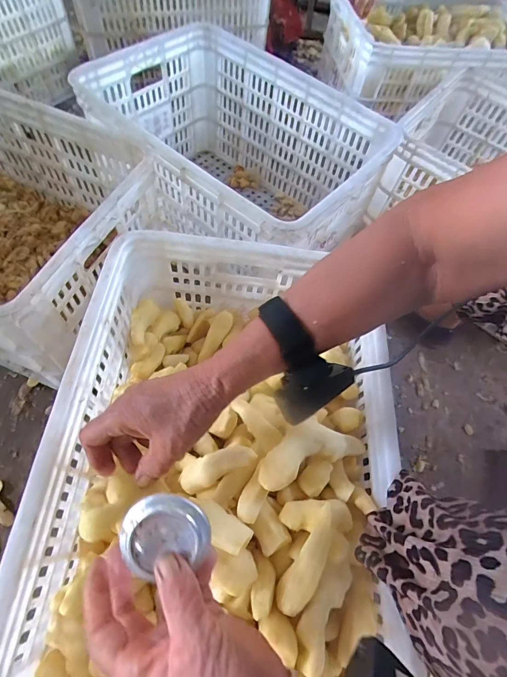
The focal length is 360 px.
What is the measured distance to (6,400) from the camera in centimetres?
63.6

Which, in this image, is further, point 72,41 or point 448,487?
point 72,41

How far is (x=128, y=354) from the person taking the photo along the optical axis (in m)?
0.53

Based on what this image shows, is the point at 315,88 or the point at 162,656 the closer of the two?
the point at 162,656

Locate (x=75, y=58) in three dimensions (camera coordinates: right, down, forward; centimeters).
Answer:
(-51.3, -80.5, 102.8)

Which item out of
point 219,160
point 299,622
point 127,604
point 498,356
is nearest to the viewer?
point 127,604

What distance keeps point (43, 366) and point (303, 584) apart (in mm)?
474

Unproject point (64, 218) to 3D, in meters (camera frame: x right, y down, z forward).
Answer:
(-0.402, -0.254, 0.759)

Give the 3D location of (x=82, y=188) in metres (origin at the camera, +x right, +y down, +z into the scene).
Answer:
(-0.336, -0.295, 0.702)

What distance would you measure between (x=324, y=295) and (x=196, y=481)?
0.780 feet

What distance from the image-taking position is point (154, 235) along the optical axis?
0.47 m

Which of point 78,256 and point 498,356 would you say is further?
point 498,356

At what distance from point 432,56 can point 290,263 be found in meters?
0.86

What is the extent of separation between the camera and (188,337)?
1.955 feet

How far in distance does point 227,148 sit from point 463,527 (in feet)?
3.23

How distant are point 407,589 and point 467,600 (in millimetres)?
46

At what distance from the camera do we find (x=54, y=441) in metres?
0.35

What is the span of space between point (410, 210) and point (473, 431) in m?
0.60

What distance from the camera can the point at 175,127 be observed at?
0.89 meters

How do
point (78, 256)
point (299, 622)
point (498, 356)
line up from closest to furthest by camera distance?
1. point (299, 622)
2. point (78, 256)
3. point (498, 356)

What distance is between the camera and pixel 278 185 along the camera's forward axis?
36.27 inches

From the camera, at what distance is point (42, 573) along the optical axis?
34.0 centimetres

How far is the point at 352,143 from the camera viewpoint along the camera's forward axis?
2.390 ft
